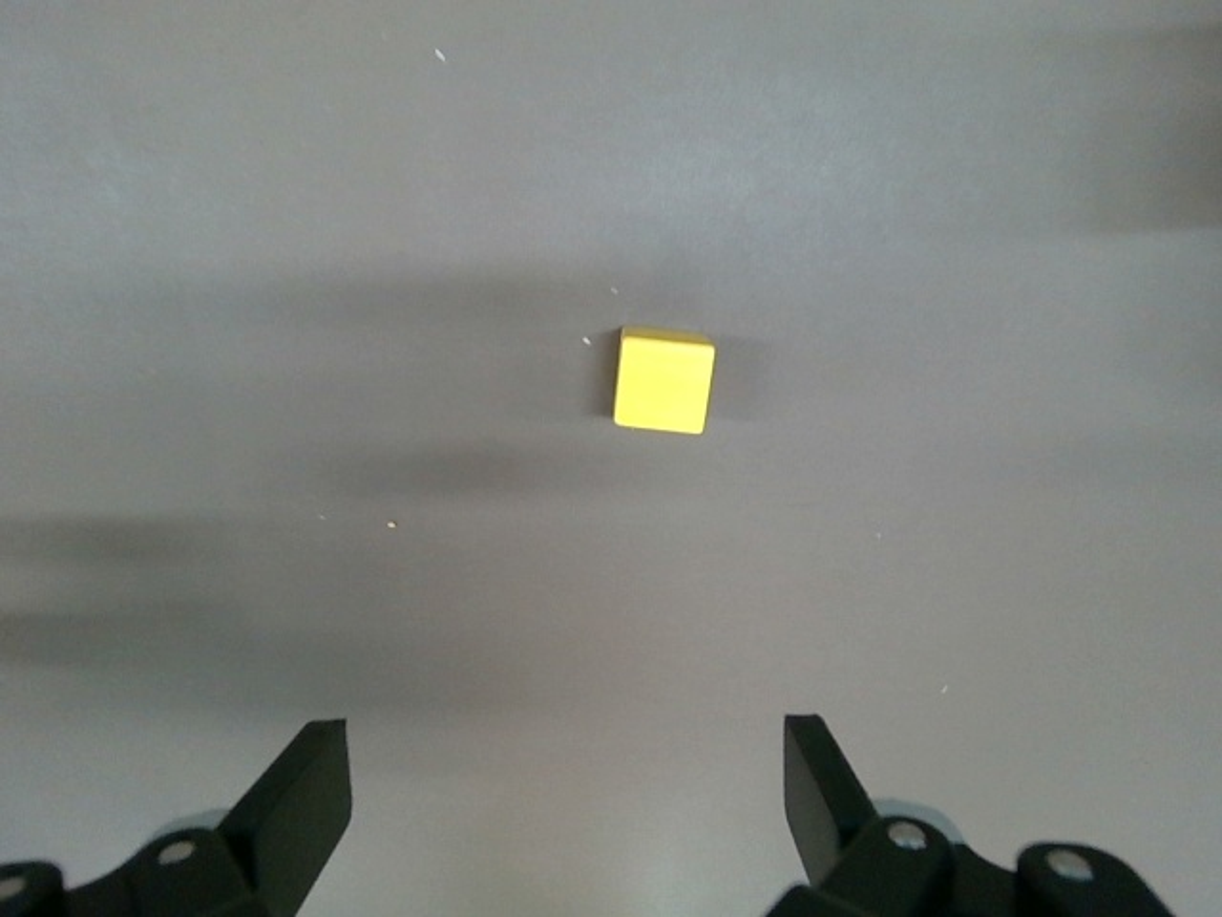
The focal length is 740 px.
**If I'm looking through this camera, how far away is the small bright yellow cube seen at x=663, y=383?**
Approx. 15.6 inches

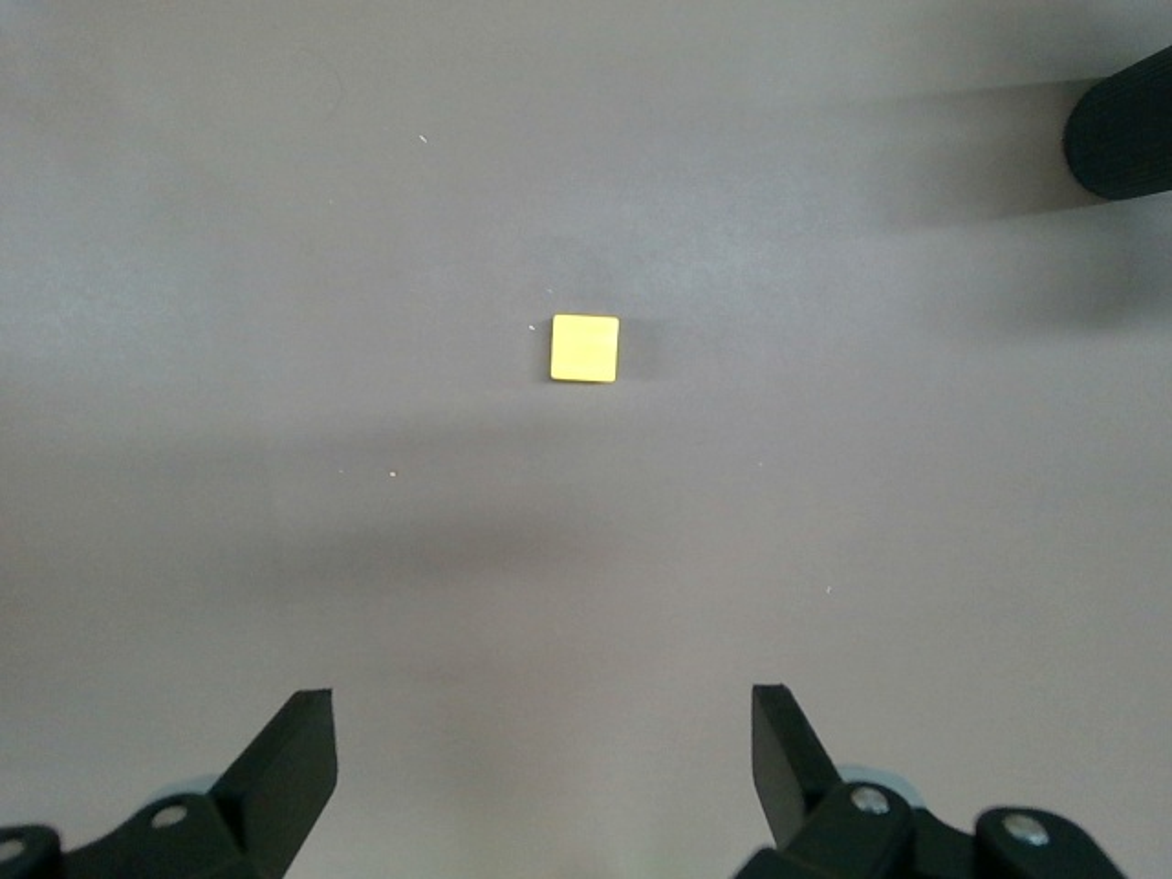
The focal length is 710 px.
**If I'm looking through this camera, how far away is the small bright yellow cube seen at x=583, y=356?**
Approx. 21.4 inches

